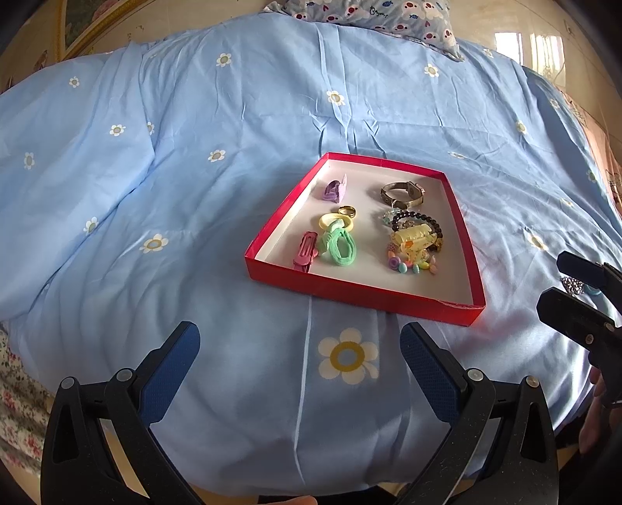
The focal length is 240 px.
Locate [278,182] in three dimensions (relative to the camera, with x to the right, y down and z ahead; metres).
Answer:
(-0.038, -0.126, 0.401)

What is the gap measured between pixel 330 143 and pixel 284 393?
1.661ft

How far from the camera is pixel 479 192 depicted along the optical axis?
0.324 meters

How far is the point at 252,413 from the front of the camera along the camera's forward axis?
0.145 meters

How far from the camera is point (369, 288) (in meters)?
0.172

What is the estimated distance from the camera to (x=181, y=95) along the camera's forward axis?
514mm

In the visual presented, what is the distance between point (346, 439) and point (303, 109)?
0.612 metres

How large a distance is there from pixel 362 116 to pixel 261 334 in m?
0.542

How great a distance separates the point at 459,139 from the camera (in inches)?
18.08

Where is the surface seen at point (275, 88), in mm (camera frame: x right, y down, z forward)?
(-61, -417, 491)

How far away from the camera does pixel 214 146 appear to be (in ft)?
1.801

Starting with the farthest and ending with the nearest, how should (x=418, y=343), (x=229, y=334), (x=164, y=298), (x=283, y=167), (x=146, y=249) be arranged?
(x=283, y=167) → (x=146, y=249) → (x=164, y=298) → (x=229, y=334) → (x=418, y=343)

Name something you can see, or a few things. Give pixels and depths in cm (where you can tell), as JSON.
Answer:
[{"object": "watch", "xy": [402, 194], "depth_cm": 32.9}, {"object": "purple clip", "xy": [334, 188], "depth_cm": 32.2}, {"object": "green hair tie", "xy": [338, 244]}, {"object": "gold ring", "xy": [346, 211]}, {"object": "dark bead bracelet", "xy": [418, 223]}, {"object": "red tray", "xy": [361, 295], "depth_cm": 18.1}]

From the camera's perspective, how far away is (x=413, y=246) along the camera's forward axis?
0.208 meters

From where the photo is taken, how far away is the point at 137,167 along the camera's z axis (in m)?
0.514

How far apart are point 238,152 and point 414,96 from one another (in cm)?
48.7

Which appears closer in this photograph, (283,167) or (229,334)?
(229,334)

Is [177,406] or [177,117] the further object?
[177,117]
